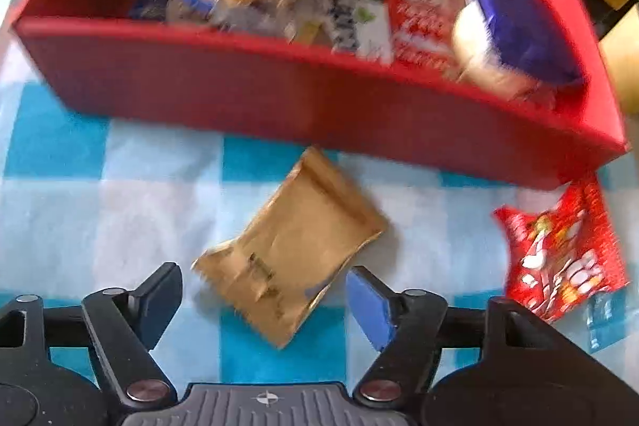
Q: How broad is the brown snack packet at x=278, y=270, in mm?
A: 40 millimeters
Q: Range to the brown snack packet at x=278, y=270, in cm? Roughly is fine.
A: 15 centimeters
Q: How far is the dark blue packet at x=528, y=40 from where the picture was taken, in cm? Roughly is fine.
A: 15 centimeters
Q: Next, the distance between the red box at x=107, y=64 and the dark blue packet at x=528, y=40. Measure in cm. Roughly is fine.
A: 18 centimeters
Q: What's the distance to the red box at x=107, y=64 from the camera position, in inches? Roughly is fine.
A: 5 inches
